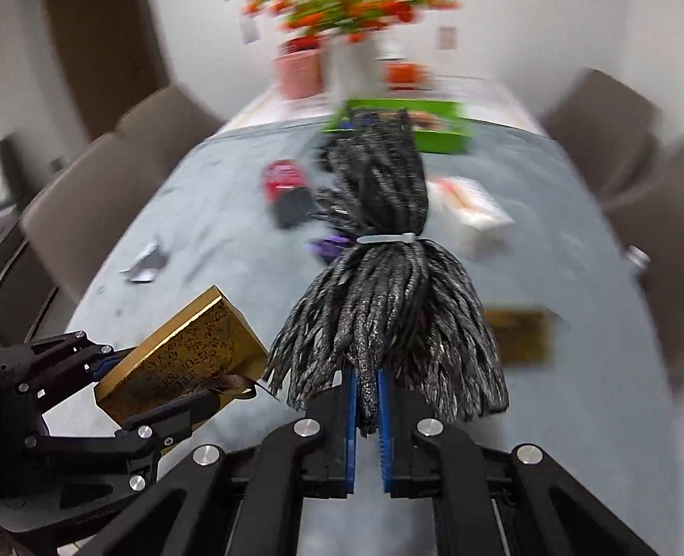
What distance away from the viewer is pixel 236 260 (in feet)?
1.255

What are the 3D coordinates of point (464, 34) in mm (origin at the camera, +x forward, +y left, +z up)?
(756, -373, 786)

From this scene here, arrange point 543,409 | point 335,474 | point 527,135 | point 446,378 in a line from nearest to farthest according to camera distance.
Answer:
point 335,474 < point 446,378 < point 543,409 < point 527,135

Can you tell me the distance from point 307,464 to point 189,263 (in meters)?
0.384

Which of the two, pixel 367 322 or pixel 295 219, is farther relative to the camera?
pixel 295 219

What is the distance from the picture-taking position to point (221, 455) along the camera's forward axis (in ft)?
0.218

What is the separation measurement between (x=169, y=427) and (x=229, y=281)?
0.249 metres

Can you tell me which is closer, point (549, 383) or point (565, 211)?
point (549, 383)

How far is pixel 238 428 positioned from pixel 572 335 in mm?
326

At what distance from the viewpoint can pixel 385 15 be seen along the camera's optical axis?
0.439 metres

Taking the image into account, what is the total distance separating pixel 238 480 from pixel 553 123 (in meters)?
1.221

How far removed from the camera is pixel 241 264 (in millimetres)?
377

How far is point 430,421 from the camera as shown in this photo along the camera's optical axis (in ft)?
0.256

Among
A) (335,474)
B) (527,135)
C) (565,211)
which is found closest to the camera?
(335,474)

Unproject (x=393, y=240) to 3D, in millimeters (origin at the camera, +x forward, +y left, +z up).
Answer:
(147, -24, 18)

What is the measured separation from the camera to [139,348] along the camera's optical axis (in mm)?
146

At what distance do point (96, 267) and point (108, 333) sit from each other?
41.4 centimetres

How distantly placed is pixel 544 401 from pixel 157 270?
0.477 m

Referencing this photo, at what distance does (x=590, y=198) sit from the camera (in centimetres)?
38.3

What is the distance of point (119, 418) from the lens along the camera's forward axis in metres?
0.137

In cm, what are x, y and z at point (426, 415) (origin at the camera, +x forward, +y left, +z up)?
(8.4, -2.4, -4.0)

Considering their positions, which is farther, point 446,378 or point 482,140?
point 482,140

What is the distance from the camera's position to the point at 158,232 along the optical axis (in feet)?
1.485
